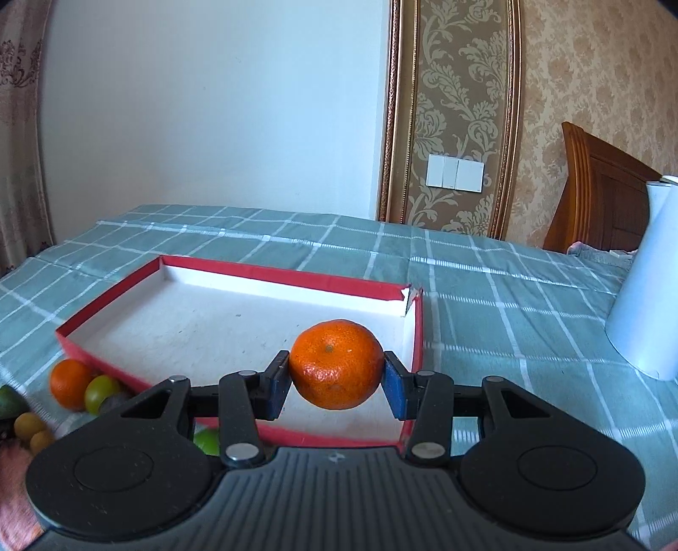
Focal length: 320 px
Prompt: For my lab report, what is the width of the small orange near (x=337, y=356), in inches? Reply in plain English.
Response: The estimated width of the small orange near (x=337, y=356) is 1.5 in.

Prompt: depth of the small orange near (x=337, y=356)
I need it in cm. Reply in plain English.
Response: Relative to the camera, the small orange near (x=337, y=356) sits at a depth of 12.0 cm.

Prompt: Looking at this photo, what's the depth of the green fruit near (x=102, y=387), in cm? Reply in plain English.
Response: The green fruit near (x=102, y=387) lies at roughly 17.2 cm from the camera.

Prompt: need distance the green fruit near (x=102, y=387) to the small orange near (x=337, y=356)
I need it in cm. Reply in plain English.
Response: The segment joining the green fruit near (x=102, y=387) and the small orange near (x=337, y=356) has a length of 18.2 cm.

